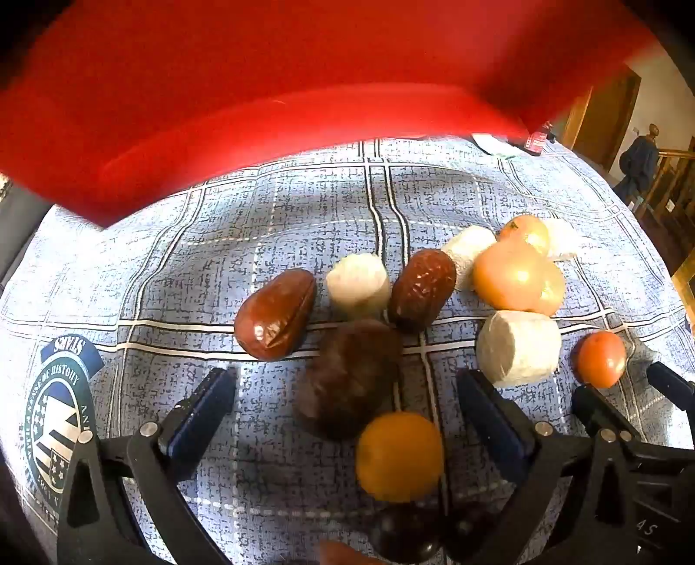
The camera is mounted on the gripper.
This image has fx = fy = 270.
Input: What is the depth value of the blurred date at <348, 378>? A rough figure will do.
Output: 9 cm
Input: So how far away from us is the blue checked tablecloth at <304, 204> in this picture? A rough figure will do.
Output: 18 cm
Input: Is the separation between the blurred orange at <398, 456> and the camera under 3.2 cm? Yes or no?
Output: no
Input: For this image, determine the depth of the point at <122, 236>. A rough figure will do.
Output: 17 cm
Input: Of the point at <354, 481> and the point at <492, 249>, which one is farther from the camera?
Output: the point at <492, 249>
